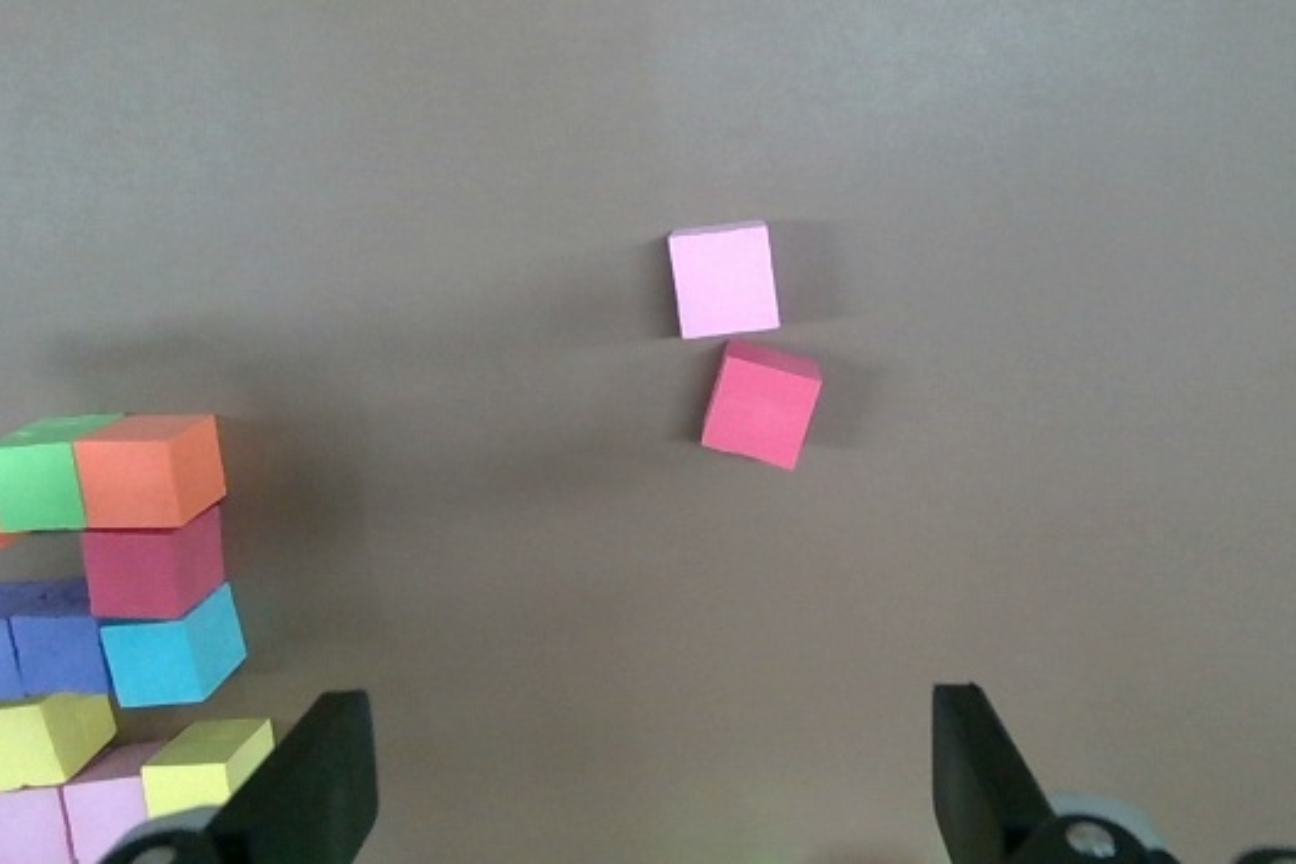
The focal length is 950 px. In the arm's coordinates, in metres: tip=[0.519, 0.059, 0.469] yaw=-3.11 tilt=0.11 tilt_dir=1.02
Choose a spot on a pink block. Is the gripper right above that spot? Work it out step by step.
Pink block: pixel (769, 389)
Spot straight below the gripper: (734, 314)
Offset right in the image ≈ 0.021 m
Offset up in the image ≈ -0.048 m
Image right, in the arm's axes = (cos(yaw), sin(yaw)) = (cos(-3.11), sin(-3.11)) = (-1.000, -0.032)
Image up, in the arm's axes = (-sin(yaw), cos(yaw)) = (0.032, -1.000)
Move = offset right × image right + offset up × image up = 0.021 × (-1.000, -0.032) + (-0.048) × (0.032, -1.000) = (-0.023, 0.047) m
New position = tip + move = (0.519, 0.059) + (-0.023, 0.047) = (0.496, 0.106) m
Length of the move = √((-0.023)² + 0.047²) = 0.052 m
Lined up (within 0.02 m)? 0.052 ≥ 0.02, so no
